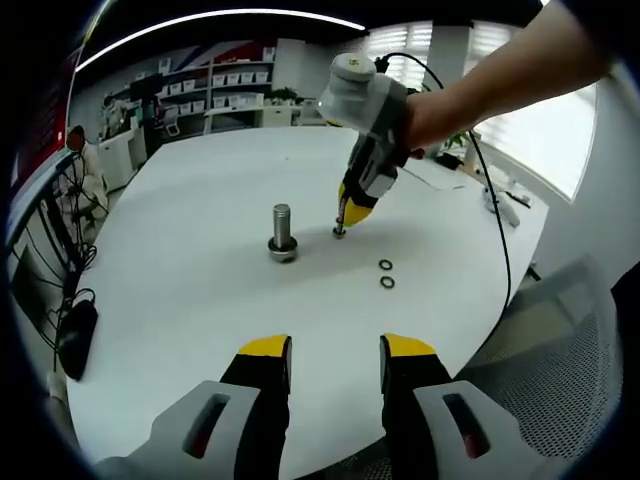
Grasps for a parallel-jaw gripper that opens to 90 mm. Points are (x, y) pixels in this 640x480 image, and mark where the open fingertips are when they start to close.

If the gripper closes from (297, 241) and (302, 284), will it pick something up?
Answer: No

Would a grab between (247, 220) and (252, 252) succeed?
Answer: No

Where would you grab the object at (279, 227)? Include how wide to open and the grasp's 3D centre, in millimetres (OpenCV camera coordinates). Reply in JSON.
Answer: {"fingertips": [[262, 235], [302, 230]], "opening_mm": 46, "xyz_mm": [-55, -12, 234]}

